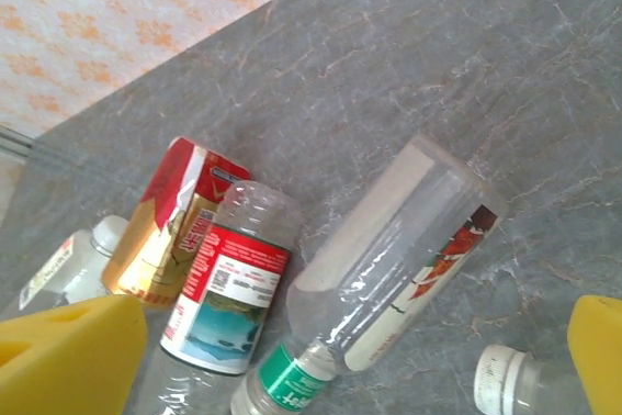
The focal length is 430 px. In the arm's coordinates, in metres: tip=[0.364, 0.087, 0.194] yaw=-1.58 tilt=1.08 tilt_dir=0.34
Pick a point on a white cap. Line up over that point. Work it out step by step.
White cap: pixel (500, 362)
Spot straight below the gripper: (519, 359)
Gap right in the image: about -0.008 m
Gap up in the image: about -0.001 m
Image right, in the arm's axes = (cos(yaw), sin(yaw)) = (cos(-1.58), sin(-1.58)) = (-0.009, -1.000)
Image up, in the arm's axes = (-sin(yaw), cos(yaw)) = (1.000, -0.009)
Move = gap right * image right + gap up * image up = -0.008 * (-0.009, -1.000) + (-0.001) * (1.000, -0.009) = (-0.001, 0.008) m
New position = tip + move = (0.364, 0.087) + (-0.001, 0.008) = (0.363, 0.095) m
Distance to move = sqrt((-0.001)^2 + 0.008^2) = 0.008 m
Lined up to begin with (within 0.02 m)? 0.008 < 0.02, so yes
